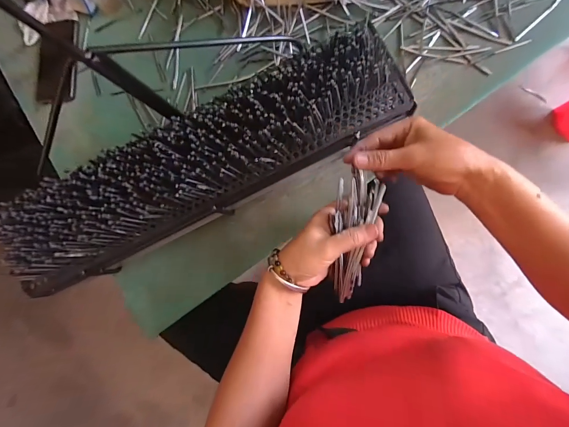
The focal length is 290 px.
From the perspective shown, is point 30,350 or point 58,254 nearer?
point 58,254

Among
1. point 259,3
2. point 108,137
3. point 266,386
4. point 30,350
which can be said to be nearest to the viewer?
point 266,386

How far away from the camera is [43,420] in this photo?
55.82 inches

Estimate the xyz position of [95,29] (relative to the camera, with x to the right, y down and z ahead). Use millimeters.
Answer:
(-369, -363, 570)

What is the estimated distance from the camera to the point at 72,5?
1.869 ft

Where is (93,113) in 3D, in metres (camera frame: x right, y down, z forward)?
(-0.365, -0.192, 0.567)

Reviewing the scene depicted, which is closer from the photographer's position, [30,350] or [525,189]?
[525,189]

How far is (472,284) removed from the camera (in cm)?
97.4

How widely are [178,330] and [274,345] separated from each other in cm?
27.8

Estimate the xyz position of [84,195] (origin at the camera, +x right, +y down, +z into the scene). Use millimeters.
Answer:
(-265, -25, 401)

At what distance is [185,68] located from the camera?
1.721 feet

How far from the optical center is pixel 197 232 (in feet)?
1.566

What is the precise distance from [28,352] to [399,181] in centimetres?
181.1

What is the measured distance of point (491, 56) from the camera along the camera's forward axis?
422mm

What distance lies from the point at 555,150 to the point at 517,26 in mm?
818

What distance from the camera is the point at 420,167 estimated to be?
0.906 feet

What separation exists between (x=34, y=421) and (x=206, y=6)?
1856mm

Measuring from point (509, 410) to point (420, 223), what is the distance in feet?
0.925

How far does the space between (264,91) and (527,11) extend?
441 millimetres

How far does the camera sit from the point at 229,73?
0.508m

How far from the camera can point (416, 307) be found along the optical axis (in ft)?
1.345

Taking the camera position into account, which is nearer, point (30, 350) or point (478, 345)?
point (478, 345)

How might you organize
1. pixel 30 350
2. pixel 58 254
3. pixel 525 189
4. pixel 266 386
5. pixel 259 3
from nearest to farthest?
pixel 525 189, pixel 266 386, pixel 58 254, pixel 259 3, pixel 30 350
